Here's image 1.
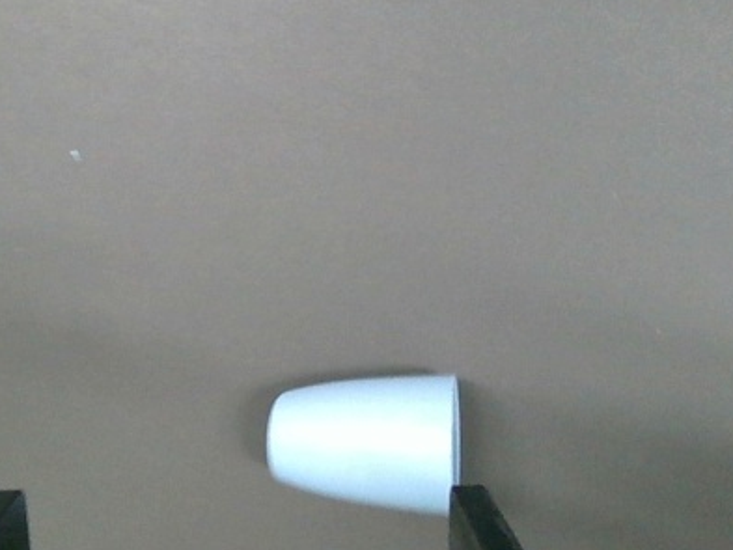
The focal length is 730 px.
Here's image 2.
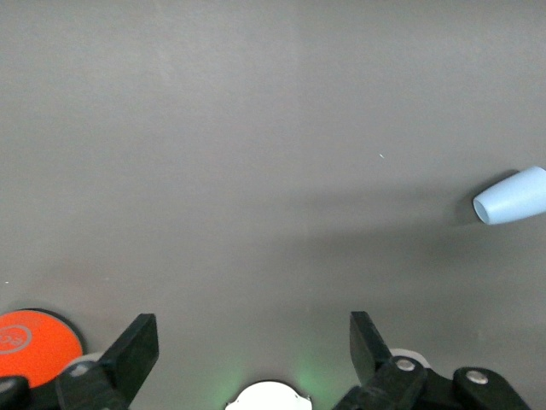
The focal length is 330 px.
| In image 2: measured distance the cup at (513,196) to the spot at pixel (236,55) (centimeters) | 51.2 |
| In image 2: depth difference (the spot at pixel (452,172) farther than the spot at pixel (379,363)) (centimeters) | 47.2 |
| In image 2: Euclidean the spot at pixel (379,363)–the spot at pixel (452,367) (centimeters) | 73.9 |
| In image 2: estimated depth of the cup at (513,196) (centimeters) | 55.2 |
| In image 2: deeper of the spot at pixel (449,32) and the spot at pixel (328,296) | spot at pixel (328,296) |
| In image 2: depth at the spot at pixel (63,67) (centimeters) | 51.3 |
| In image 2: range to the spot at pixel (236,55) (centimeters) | 51.8 |
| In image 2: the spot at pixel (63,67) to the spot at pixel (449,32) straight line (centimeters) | 61.1 |
